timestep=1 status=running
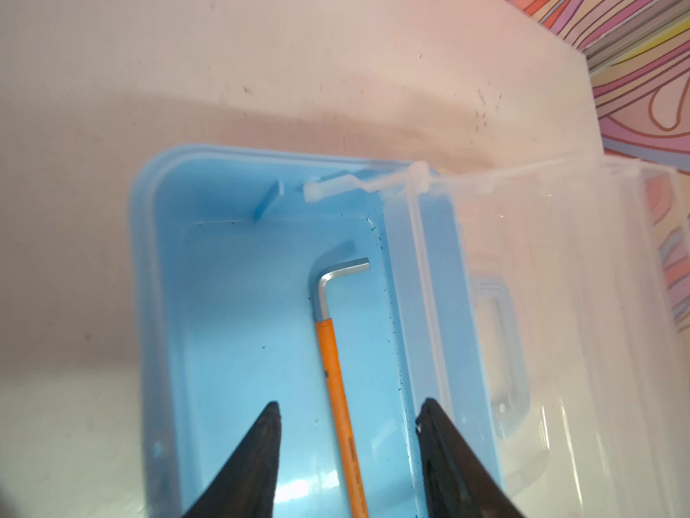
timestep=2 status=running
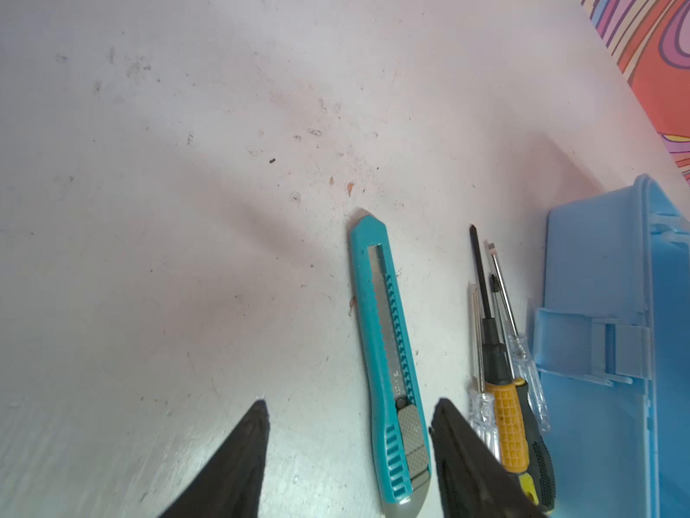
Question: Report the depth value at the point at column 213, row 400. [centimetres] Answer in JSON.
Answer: {"estimate_cm": 12.8}

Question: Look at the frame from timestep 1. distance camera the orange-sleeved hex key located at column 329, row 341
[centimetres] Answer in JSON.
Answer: {"estimate_cm": 19.2}

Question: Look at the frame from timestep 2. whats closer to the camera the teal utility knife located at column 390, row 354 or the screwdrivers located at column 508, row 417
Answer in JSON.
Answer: {"estimate": "teal utility knife"}

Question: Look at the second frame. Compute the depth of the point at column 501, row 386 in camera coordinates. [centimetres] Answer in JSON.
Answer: {"estimate_cm": 20.2}

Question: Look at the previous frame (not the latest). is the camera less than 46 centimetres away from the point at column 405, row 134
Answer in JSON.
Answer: {"estimate": true}

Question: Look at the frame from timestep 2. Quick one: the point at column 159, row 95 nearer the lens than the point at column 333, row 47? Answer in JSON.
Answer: {"estimate": true}

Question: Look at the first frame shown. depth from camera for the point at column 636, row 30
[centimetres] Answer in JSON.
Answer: {"estimate_cm": 46.3}

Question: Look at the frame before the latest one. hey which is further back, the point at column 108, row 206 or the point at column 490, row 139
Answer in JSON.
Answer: {"estimate": "point at column 490, row 139"}

